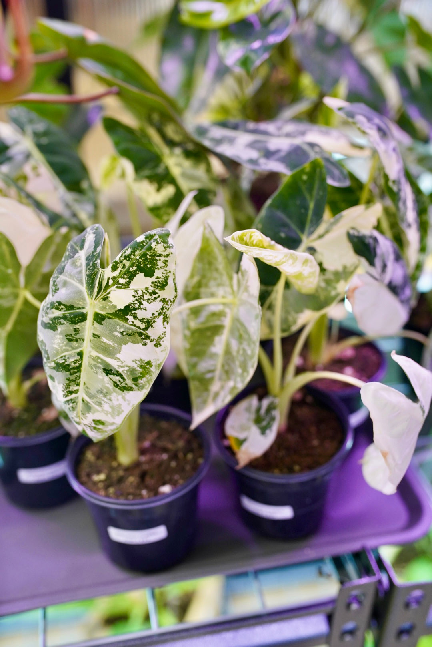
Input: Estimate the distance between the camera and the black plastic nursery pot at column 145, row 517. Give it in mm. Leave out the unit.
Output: 534
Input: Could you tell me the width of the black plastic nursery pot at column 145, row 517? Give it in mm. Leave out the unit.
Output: 93
